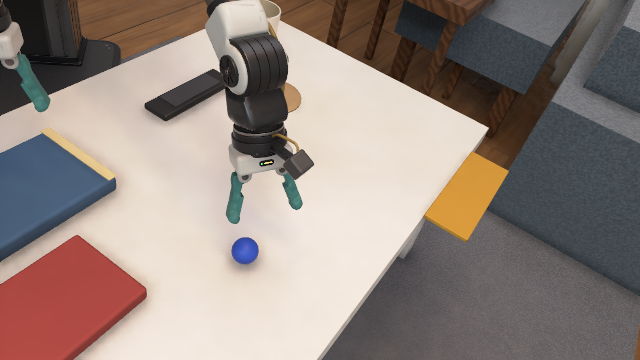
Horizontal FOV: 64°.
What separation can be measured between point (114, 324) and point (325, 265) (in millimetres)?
288

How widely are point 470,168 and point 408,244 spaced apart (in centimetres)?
38.6

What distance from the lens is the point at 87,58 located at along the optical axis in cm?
126.7

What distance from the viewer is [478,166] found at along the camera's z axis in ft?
3.162

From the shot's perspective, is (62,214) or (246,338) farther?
(62,214)

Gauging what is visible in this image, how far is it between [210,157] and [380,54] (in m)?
1.446

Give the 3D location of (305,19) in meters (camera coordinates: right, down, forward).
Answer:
(-0.064, -0.704, 2.232)

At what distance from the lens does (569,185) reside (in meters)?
1.348

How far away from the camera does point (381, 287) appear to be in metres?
1.247

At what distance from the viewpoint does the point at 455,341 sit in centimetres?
117.8

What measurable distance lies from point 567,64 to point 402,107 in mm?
1477

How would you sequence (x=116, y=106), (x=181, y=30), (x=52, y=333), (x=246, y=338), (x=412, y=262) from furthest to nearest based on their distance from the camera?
1. (x=181, y=30)
2. (x=412, y=262)
3. (x=116, y=106)
4. (x=246, y=338)
5. (x=52, y=333)

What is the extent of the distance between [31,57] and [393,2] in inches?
71.26

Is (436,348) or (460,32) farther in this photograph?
(460,32)

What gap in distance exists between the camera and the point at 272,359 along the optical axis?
2.027 ft

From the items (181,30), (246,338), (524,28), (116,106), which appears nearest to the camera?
(246,338)

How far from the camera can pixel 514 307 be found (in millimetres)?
1284

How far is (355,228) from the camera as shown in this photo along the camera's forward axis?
799 millimetres

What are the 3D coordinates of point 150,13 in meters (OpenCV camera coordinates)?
(-0.670, -0.658, 2.009)

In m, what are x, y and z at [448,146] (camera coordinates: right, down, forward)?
(0.254, -0.066, 1.005)

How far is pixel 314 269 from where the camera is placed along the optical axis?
0.727 metres

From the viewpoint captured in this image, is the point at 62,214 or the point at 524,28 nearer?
the point at 62,214

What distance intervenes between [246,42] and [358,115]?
483 millimetres
